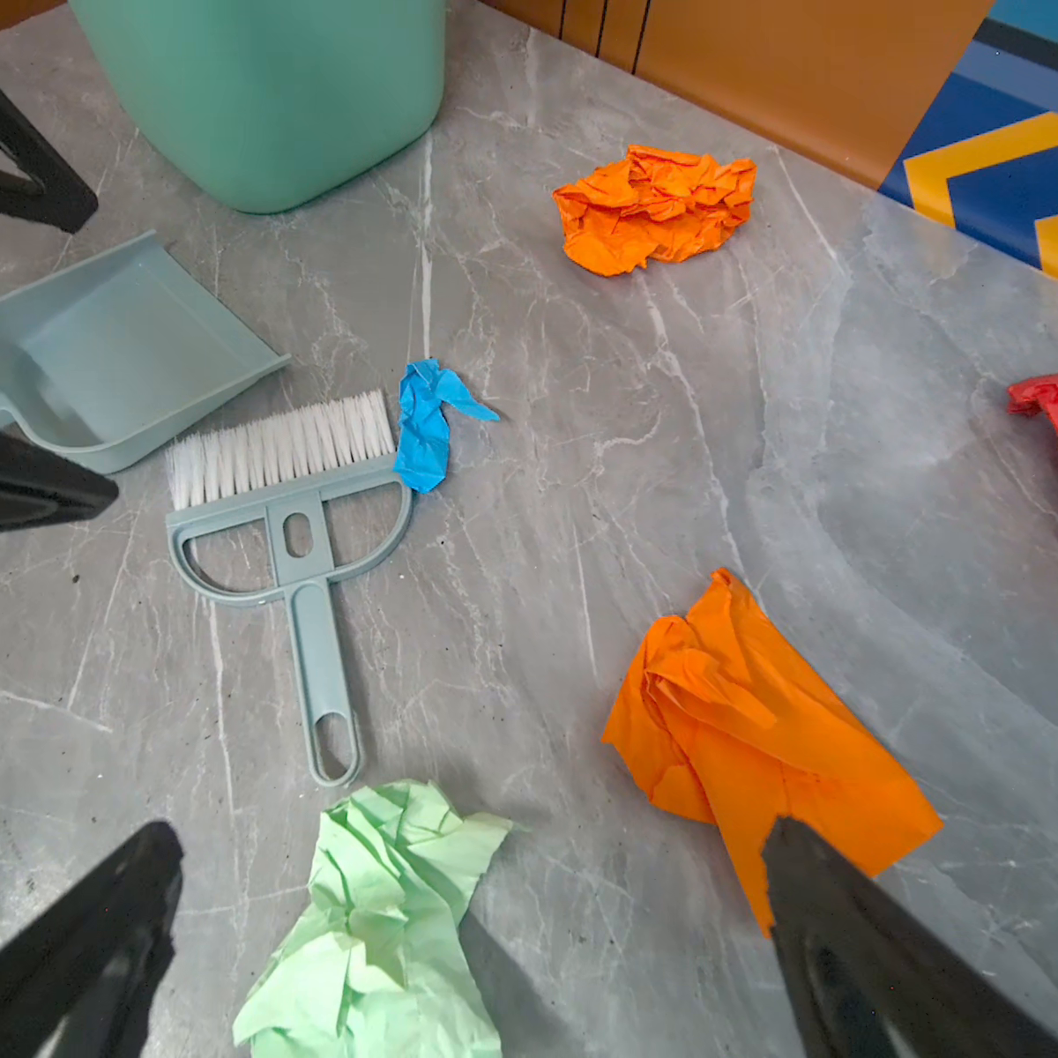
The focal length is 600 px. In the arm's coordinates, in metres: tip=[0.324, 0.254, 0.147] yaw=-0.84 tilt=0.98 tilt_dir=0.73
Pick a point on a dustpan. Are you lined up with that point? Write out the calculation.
Dustpan: pixel (113, 354)
Going straight down, the gripper lands at: (467, 858)
Gap right in the picture ≈ -0.186 m
Gap up in the picture ≈ 0.221 m
Picture right, in the arm's axes = (cos(yaw), sin(yaw)) = (cos(-0.84), sin(-0.84)) = (0.667, -0.745)
Picture up, in the arm's axes = (-sin(yaw), cos(yaw)) = (0.745, 0.667)
Move = gap right × picture right + gap up × picture up = -0.186 × (0.667, -0.745) + 0.221 × (0.745, 0.667) = (0.041, 0.286) m
Target = tip + move = (0.324, 0.254) + (0.041, 0.286) = (0.365, 0.540) m
Distance to move = √(0.041² + 0.286²) = 0.289 m
Lined up (within 0.02 m)? 0.289 ≥ 0.02, so no
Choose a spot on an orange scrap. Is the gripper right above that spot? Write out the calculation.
Orange scrap: pixel (665, 204)
Going straight down, the gripper lands at: (467, 858)
Gap right in the picture ≈ 0.116 m
Gap up in the picture ≈ 0.309 m
Picture right, in the arm's axes = (cos(yaw), sin(yaw)) = (cos(-0.84), sin(-0.84)) = (0.667, -0.745)
Picture up, in the arm's axes = (-sin(yaw), cos(yaw)) = (0.745, 0.667)
Move = gap right × picture right + gap up × picture up = 0.116 × (0.667, -0.745) + 0.309 × (0.745, 0.667) = (0.308, 0.120) m
Target = tip + move = (0.324, 0.254) + (0.308, 0.120) = (0.632, 0.374) m
Distance to move = √(0.308² + 0.120²) = 0.331 m
Lined up (within 0.02 m)? 0.331 ≥ 0.02, so no
